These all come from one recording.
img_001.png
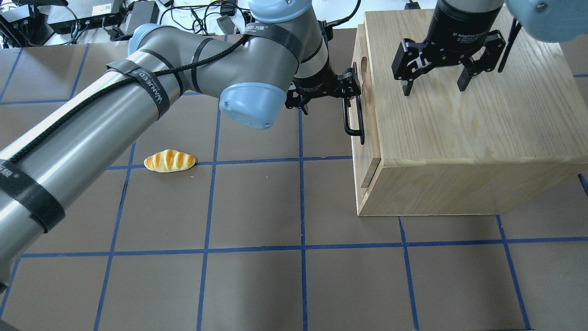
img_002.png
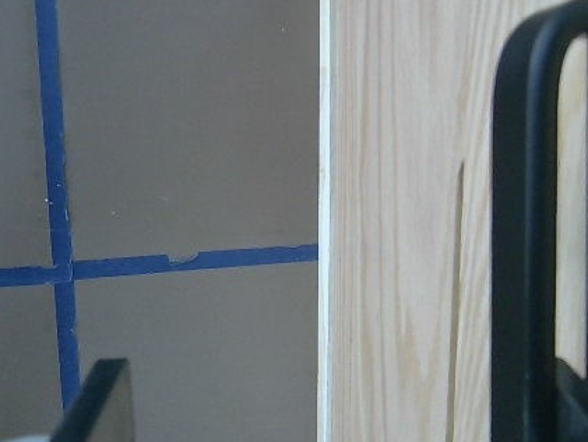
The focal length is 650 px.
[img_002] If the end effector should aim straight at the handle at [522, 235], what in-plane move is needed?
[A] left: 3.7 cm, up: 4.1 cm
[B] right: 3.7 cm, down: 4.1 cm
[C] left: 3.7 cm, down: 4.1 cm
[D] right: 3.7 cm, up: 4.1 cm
[D]
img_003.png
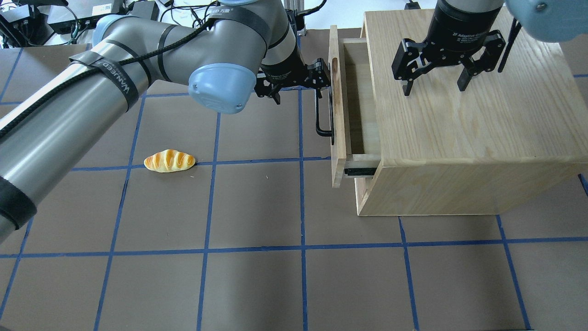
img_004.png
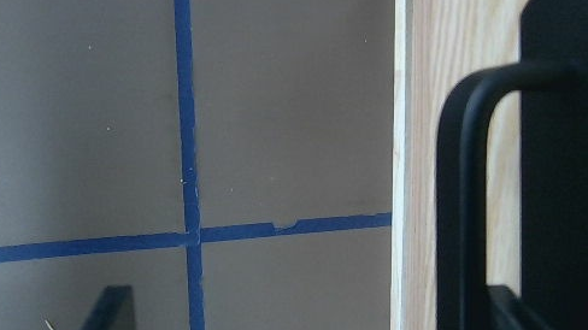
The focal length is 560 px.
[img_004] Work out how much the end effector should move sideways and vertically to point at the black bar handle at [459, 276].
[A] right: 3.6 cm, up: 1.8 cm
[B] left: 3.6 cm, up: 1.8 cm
[A]
